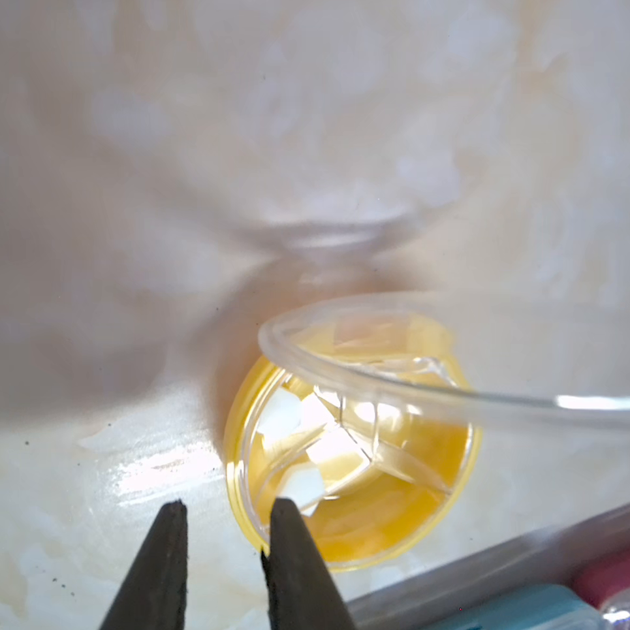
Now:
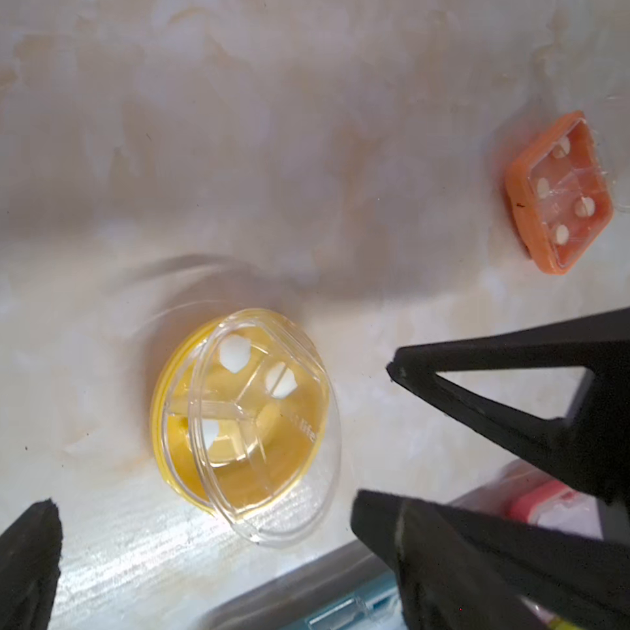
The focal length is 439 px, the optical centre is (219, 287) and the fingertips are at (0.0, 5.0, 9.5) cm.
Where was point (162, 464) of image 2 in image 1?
[234, 489]
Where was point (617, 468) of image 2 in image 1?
out of view
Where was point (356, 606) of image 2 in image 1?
out of view
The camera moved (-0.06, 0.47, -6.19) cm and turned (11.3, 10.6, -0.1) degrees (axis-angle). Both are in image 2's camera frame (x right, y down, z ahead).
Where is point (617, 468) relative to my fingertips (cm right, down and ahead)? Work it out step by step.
In image 1: out of view, so can't triangulate
Depth by eye: about 15.3 cm
Right of the camera: about 13.9 cm
Down from the camera: about 5.9 cm
Offset = (right, down, depth) - fingertips = (13.9, 5.9, 15.3) - (0.0, 5.0, 9.5) = (13.9, 0.9, 5.8) cm
Would closing now pinch that exact spot? no
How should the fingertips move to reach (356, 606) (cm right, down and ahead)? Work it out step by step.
In image 1: out of view, so can't triangulate
Depth by eye: about 19.6 cm
Right of the camera: about 6.2 cm
Down from the camera: about 13.4 cm
Offset = (right, down, depth) - fingertips = (6.2, 13.4, 19.6) - (0.0, 5.0, 9.5) = (6.2, 8.4, 10.1) cm
Would closing now pinch that exact spot? no
